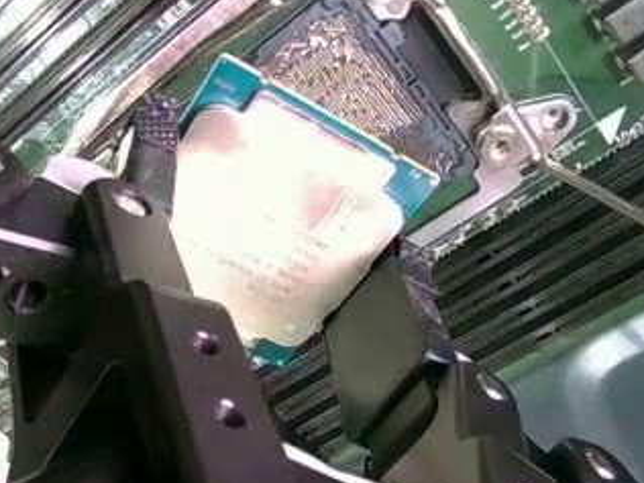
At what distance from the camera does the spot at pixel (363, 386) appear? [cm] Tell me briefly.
13.9 centimeters.
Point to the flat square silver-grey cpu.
(272, 243)
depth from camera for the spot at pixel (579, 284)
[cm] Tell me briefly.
Somewhere near 20.6 centimeters.
